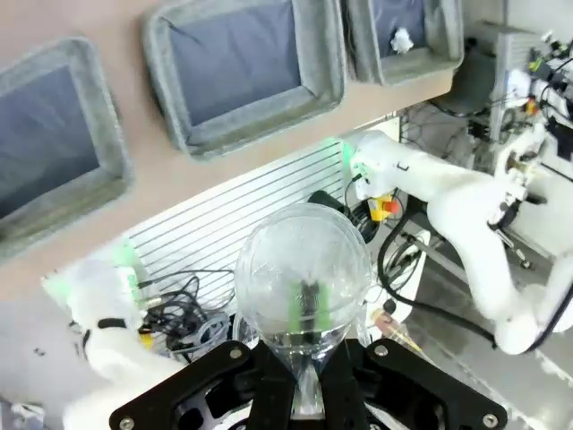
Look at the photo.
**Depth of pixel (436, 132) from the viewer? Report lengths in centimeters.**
approx. 242.7 centimeters

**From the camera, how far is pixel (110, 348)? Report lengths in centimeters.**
approx. 46.1 centimeters

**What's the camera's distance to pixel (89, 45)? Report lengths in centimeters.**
approx. 26.6 centimeters

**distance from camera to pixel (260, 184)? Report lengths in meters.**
approx. 0.780 meters

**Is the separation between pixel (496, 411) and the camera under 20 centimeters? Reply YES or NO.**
YES

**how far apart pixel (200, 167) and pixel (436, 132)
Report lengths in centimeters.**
approx. 242.3 centimeters

